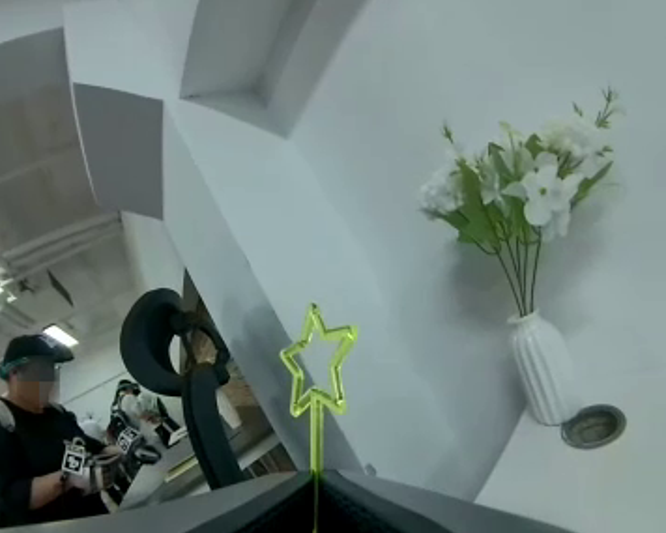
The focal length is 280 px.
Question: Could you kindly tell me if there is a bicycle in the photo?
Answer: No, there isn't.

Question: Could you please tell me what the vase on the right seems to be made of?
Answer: White ceramic, it seems

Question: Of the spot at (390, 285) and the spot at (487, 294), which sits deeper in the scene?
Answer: The spot at (390, 285).

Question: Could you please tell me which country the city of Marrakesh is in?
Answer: Marrakesh is in Morocco.

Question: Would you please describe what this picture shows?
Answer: A yellow-green star-shaped stick stands between dark gripper parts in front of a white wall, with a vase of white flowers on the right and people wearing caps and dark clothing on the left.

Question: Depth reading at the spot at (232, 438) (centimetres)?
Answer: 95.5 centimetres.

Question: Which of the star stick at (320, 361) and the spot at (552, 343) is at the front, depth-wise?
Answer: The spot at (552, 343).

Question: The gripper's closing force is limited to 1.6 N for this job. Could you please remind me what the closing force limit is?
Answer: 1.6 N

